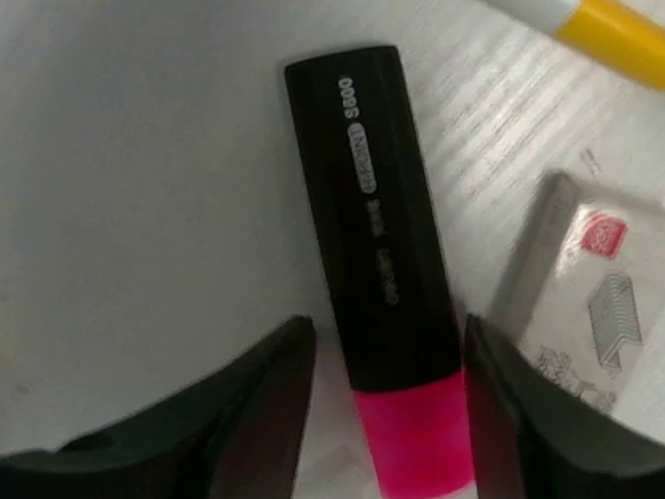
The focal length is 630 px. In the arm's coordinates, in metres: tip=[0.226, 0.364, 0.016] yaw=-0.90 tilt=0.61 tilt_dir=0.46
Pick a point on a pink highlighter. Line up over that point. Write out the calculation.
Pink highlighter: at (369, 190)
Spot straight below the gripper: (387, 329)
Error right in the picture ~ -0.005 m
Error up in the picture ~ 0.036 m
Picture right, in the arm's axes = (cos(yaw), sin(yaw)) = (cos(-0.90), sin(-0.90)) = (0.622, -0.783)
Picture up, in the arm's axes = (-sin(yaw), cos(yaw)) = (0.783, 0.622)
Move = error right * picture right + error up * picture up = -0.005 * (0.622, -0.783) + 0.036 * (0.783, 0.622) = (0.025, 0.026) m
Goal = tip + move = (0.226, 0.364) + (0.025, 0.026) = (0.251, 0.390) m
Distance to move = sqrt(0.025**2 + 0.026**2) = 0.036 m
Lined up to begin with (within 0.02 m)? 0.036 >= 0.02, so no
